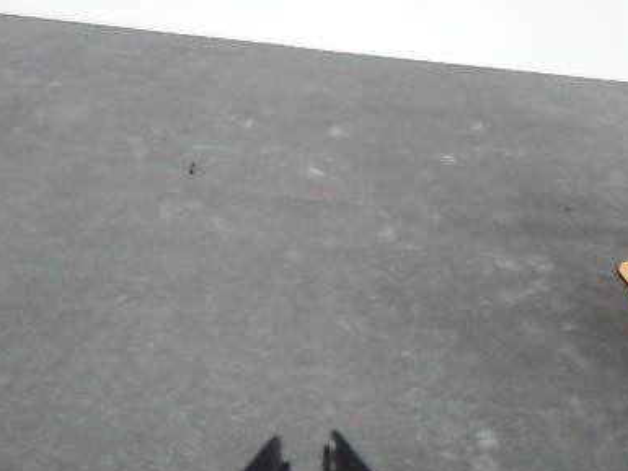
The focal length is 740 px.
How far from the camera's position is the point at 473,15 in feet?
2.334

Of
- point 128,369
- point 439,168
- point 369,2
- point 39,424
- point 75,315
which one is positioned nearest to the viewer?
point 39,424

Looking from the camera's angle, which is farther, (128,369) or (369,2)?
(369,2)

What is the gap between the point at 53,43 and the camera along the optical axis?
653mm

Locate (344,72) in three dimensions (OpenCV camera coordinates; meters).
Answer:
(0.028, -0.146, 0.674)

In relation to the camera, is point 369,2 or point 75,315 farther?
point 369,2

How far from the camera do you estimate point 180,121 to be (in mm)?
535

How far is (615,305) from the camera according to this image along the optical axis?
15.24 inches

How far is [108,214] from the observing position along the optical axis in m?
0.408

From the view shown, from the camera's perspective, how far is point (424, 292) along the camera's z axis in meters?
0.376

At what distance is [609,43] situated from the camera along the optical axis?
0.724 metres

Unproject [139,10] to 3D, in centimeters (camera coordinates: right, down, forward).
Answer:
(-16.3, -21.0, 70.9)

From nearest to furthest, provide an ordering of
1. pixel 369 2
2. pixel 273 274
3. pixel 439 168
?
pixel 273 274 → pixel 439 168 → pixel 369 2

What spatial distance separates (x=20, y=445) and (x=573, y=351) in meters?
0.244

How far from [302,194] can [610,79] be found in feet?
1.413

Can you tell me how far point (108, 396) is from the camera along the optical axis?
285 millimetres

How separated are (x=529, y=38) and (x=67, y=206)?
19.36 inches

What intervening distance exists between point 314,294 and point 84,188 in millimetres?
159

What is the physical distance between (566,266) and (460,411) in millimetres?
150

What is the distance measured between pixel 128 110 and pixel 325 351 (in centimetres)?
29.5

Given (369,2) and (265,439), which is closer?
(265,439)

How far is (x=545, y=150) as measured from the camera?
1.858 feet

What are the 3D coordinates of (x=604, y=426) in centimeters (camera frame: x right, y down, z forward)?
(12.0, 7.9, 30.4)
